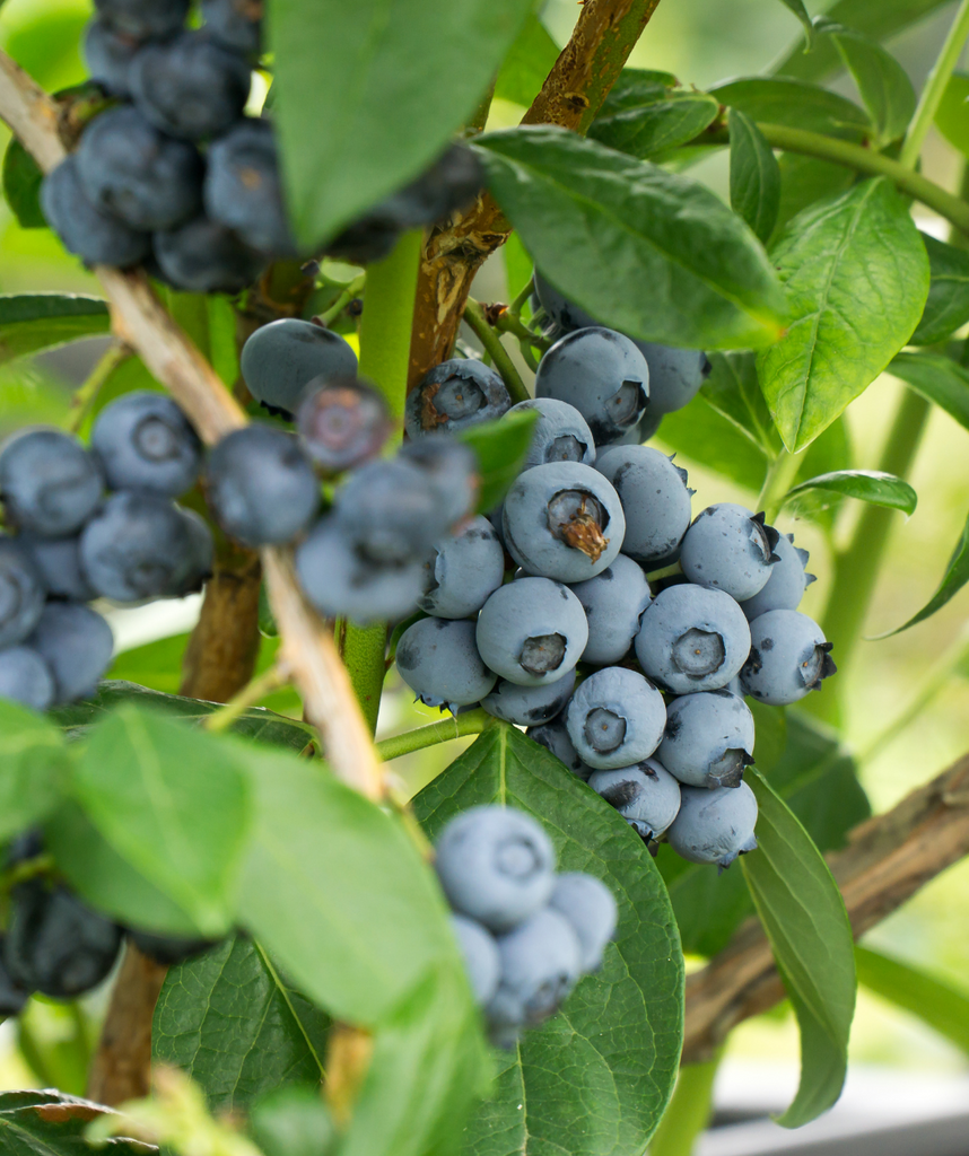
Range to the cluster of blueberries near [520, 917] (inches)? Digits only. 7.0
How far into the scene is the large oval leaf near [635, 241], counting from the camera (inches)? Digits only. 8.2
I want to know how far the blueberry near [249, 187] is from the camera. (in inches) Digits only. 6.9
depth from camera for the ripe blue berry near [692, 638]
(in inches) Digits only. 10.3
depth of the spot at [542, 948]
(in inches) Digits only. 7.0
